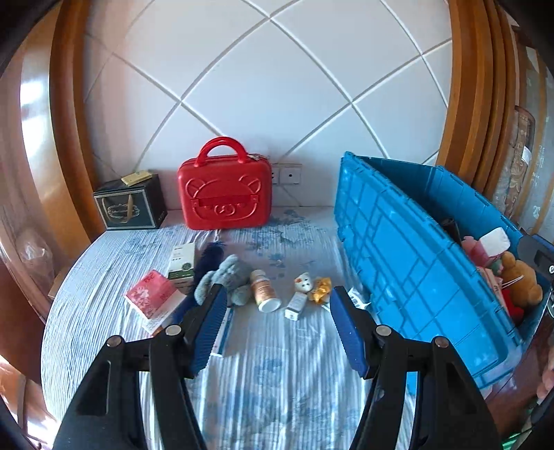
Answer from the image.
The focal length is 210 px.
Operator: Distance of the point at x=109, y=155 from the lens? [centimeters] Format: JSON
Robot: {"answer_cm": 63.9}
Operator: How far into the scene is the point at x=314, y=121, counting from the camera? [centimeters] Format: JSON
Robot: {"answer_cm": 65.2}
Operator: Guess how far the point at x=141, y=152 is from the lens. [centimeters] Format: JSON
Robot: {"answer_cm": 66.1}
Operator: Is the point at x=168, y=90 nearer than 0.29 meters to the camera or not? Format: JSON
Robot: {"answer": false}
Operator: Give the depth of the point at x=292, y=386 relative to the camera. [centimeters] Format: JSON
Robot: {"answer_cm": 33.3}
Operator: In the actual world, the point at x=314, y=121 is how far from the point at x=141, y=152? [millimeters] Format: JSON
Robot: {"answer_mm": 654}
